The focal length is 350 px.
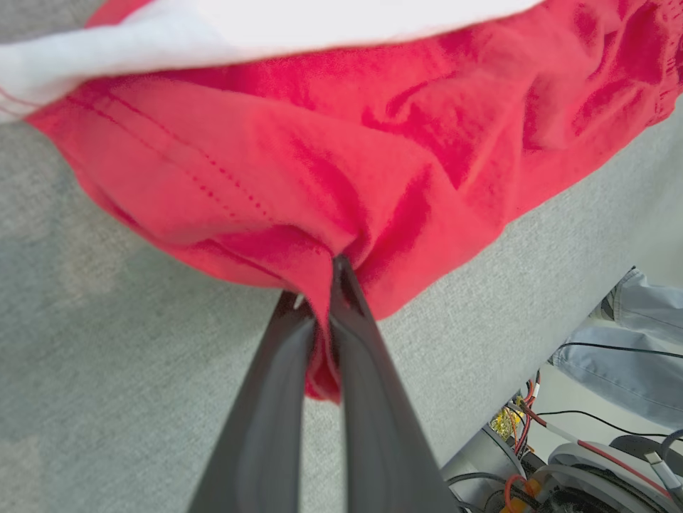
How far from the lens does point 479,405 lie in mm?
256

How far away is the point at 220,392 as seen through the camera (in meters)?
0.136

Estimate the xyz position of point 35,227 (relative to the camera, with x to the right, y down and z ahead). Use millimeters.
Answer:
(-90, -8, 93)

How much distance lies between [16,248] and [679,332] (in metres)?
1.255

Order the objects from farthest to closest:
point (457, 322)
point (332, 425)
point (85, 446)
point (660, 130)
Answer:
point (660, 130)
point (457, 322)
point (332, 425)
point (85, 446)

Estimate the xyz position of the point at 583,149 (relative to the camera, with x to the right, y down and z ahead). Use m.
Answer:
(0.137, -0.061, 0.204)

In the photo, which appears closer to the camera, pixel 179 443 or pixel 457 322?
pixel 179 443

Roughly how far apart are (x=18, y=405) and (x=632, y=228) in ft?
1.381

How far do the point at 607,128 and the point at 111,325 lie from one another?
26.9cm

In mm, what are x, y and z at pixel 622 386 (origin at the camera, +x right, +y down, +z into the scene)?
(701, 325, 915)

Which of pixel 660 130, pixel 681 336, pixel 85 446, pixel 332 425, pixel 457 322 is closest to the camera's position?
pixel 85 446

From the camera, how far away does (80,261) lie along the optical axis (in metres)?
0.101

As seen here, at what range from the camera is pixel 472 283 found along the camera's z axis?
0.202 metres

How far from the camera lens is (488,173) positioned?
0.144m

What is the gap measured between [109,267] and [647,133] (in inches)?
14.59

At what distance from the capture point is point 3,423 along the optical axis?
99 mm

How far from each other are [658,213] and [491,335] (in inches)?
9.91

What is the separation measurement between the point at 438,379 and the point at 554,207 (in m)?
0.130

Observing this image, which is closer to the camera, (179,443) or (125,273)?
(125,273)

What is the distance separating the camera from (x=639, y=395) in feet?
2.925

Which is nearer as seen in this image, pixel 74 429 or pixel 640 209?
pixel 74 429

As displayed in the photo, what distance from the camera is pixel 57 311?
0.329ft

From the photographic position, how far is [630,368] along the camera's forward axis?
933mm
